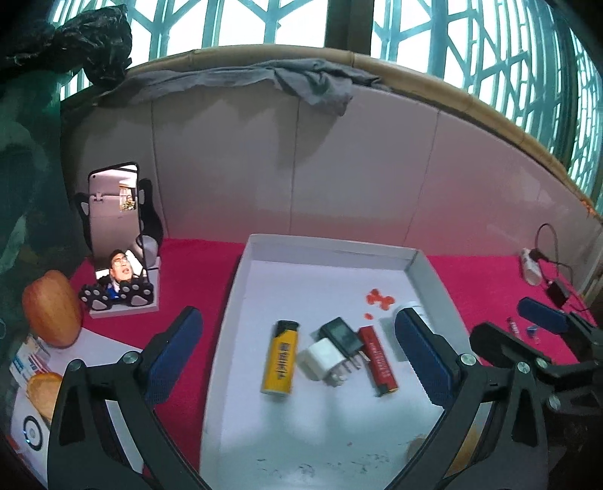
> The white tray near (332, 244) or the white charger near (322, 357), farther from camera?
white tray
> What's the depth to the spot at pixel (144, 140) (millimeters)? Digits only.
247
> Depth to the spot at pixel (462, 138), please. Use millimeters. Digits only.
263
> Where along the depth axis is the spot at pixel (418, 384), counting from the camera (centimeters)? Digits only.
19
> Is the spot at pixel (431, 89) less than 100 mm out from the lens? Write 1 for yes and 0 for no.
0
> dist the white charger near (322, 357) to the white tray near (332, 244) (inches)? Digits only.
7
